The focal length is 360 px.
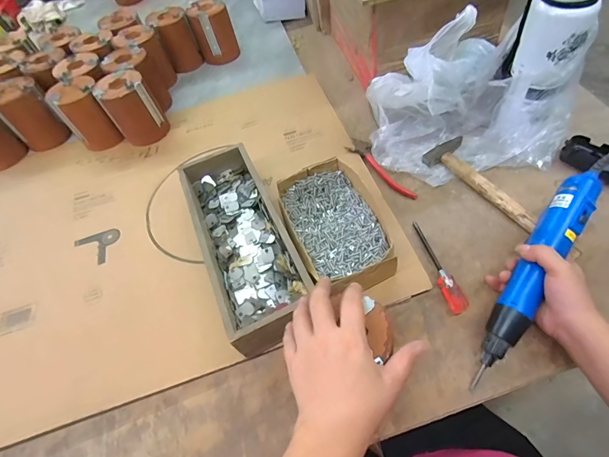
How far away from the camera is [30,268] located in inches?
21.18

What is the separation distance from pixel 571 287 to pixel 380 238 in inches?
7.90

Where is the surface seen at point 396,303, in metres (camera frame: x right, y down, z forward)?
(0.113, 0.090, 0.421)

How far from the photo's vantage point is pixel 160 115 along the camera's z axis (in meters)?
0.651

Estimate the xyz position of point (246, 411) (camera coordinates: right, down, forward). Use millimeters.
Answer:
(-60, 195, 389)

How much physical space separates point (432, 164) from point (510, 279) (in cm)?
21.6

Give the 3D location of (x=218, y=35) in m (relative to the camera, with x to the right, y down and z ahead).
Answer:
(-0.168, -0.385, 0.735)

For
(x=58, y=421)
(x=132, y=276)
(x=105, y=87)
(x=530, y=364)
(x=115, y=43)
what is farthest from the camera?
(x=115, y=43)

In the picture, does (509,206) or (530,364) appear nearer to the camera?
(530,364)

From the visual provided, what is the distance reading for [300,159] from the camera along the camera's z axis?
57.9cm

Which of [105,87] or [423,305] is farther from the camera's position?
[105,87]

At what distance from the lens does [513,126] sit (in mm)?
505

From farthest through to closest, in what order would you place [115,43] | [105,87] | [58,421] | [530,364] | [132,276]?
[115,43], [105,87], [132,276], [58,421], [530,364]

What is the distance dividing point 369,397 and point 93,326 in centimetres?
37.0

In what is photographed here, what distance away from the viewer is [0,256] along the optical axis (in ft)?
1.834

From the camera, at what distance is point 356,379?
0.865 feet

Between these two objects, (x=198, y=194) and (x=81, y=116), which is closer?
(x=198, y=194)

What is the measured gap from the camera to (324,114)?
63.0 centimetres

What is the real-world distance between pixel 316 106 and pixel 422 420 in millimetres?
520

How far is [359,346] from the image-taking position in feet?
0.897

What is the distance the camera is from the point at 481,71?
512 mm

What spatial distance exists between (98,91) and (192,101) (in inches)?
6.38

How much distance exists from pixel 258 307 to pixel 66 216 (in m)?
0.377
